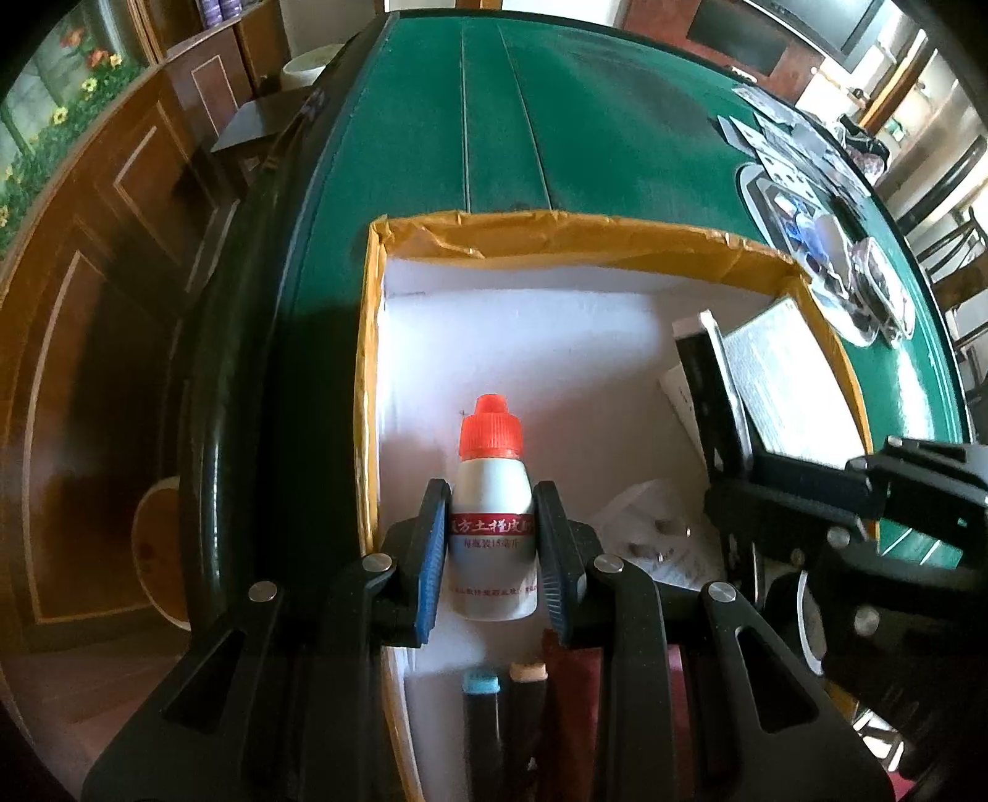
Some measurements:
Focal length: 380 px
> need width of the red cap at (488, 432)
0.7 in
> What distance is the red cap at (488, 432) from the camera at?
4.4 in
